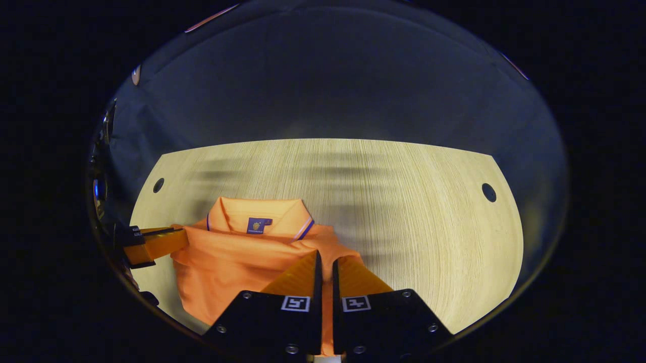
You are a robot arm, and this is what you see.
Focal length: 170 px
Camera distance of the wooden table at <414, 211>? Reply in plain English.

The estimated depth of the wooden table at <414, 211> from the camera is 22.5 centimetres.

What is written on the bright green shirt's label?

The shirt is orange rather than bright green, and any writing on its dark label is too small to read.

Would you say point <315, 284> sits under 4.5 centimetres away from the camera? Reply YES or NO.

NO

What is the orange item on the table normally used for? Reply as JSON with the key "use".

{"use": "wearing on the upper body as clothing"}

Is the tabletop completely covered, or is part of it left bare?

Part of the tabletop is left bare.

